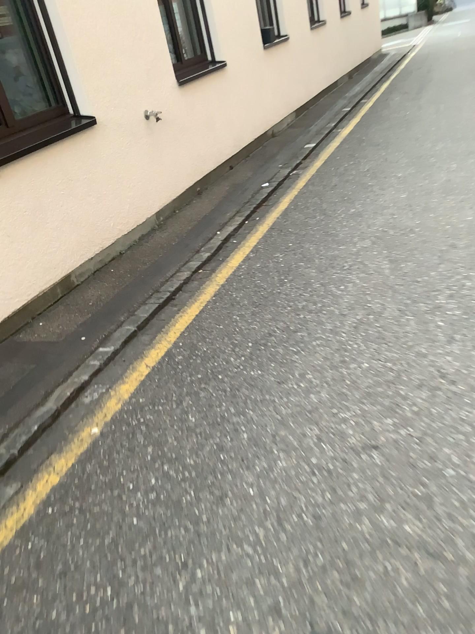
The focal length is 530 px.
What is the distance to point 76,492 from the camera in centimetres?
194

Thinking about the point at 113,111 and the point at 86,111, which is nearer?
the point at 86,111

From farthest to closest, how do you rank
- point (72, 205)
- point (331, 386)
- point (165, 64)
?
point (165, 64)
point (72, 205)
point (331, 386)

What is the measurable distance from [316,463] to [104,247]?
268cm

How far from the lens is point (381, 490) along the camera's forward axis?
1.65 metres

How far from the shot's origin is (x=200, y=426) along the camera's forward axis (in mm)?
2137

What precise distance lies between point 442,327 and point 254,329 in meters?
0.91

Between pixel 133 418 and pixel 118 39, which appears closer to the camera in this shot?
pixel 133 418

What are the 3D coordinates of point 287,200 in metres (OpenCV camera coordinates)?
(0.44, -0.95, 4.57)

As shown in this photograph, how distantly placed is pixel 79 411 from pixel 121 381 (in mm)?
250

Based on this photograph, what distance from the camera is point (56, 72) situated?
356 cm

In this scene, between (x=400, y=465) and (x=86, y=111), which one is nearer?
(x=400, y=465)

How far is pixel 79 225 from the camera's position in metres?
3.64

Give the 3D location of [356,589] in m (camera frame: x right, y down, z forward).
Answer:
(0.32, 0.74, 1.39)

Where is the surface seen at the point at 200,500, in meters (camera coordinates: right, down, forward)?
(-0.12, 0.64, 1.78)

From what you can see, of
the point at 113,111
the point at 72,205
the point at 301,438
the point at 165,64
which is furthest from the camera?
the point at 165,64

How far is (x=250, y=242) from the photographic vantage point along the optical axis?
3863 mm

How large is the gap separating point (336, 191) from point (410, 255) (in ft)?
5.19

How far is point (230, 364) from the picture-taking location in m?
2.50

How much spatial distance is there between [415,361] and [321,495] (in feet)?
2.60

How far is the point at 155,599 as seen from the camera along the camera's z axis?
148 cm

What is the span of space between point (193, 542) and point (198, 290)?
1886 mm

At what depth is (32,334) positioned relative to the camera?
3078 mm
